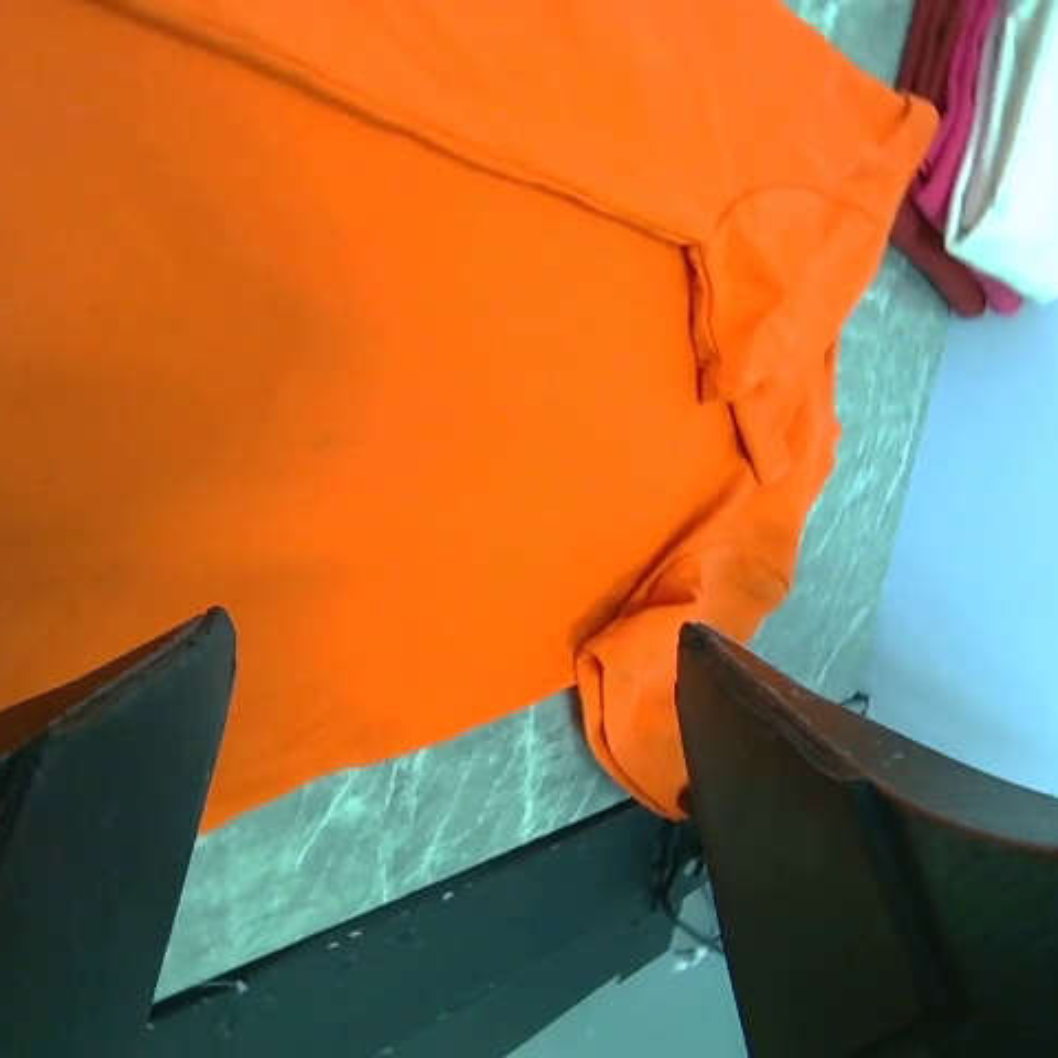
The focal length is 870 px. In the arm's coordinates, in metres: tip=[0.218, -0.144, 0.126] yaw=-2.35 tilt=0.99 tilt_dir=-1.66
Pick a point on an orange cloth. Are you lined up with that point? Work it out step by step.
Orange cloth: at (393, 329)
Where the gripper would land if it went straight down: (126, 510)
Offset right in the image ≈ 0.091 m
Offset up in the image ≈ 0.040 m
Image right, in the arm's axes = (cos(yaw), sin(yaw)) = (cos(-2.35), sin(-2.35)) = (-0.703, -0.711)
Image up, in the arm's axes = (-sin(yaw), cos(yaw)) = (0.711, -0.703)
Move = offset right × image right + offset up × image up = 0.091 × (-0.703, -0.711) + 0.040 × (0.711, -0.703) = (-0.036, -0.093) m
Goal = tip + move = (0.218, -0.144) + (-0.036, -0.093) = (0.182, -0.237) m
Distance to move = √((-0.036)² + (-0.093)²) = 0.100 m
Lined up (within 0.02 m)? 0.100 ≥ 0.02, so no
